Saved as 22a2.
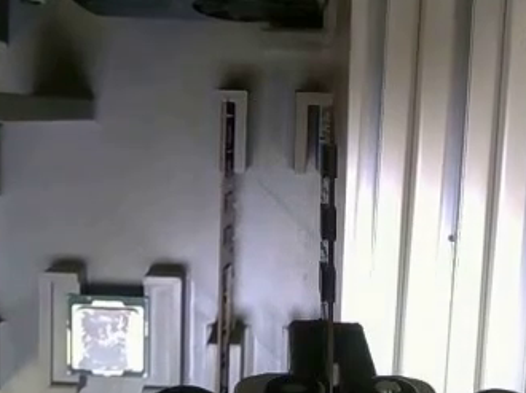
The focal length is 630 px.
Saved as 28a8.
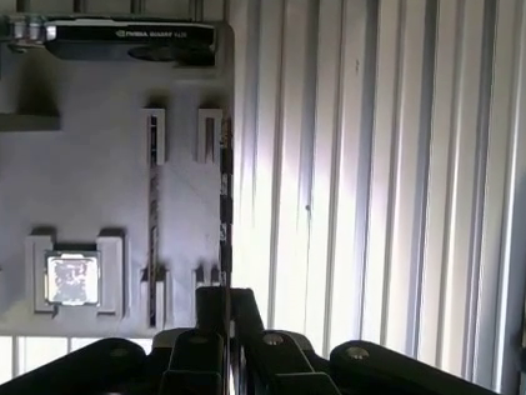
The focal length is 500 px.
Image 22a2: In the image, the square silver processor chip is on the left.
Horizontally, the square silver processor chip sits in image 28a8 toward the left.
